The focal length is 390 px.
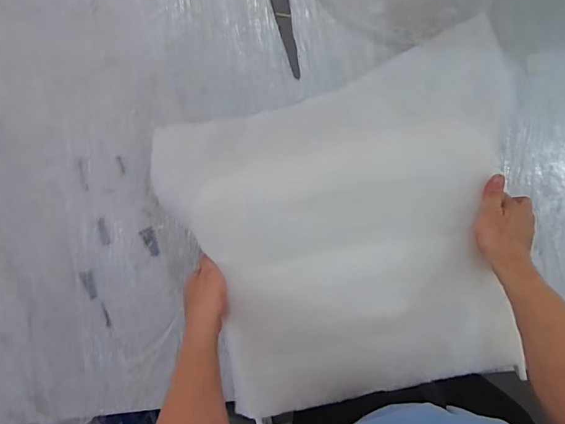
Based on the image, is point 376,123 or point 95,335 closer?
point 376,123

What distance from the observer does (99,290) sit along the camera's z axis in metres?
0.707

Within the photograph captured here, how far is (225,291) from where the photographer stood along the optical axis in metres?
0.578

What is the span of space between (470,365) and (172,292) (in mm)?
512

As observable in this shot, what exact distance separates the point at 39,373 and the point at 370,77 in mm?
777

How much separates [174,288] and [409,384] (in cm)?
42.7

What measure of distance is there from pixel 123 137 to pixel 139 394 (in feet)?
1.507

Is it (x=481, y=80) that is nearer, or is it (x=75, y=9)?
(x=481, y=80)

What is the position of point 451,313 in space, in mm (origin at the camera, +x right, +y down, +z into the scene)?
(266, 160, 590)

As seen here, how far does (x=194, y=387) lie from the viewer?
18.03 inches

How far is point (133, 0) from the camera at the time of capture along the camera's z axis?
2.116ft

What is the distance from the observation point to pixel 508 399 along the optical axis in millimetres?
591

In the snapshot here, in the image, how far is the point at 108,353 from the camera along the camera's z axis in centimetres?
71.3

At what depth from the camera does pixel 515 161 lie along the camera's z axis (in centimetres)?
61.2

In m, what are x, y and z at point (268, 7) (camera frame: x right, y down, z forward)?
(-0.020, -0.314, 0.628)

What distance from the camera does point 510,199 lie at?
555mm

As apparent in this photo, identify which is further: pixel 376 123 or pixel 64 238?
pixel 64 238

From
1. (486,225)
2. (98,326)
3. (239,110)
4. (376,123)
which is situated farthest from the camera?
(98,326)

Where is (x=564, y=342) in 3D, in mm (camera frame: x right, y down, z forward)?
(308, 142, 399)

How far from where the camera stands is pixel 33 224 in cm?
69.0

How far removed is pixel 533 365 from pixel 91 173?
2.299 ft

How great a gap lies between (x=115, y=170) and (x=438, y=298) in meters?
0.567

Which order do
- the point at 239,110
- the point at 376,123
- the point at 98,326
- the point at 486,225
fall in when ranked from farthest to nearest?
1. the point at 98,326
2. the point at 239,110
3. the point at 376,123
4. the point at 486,225
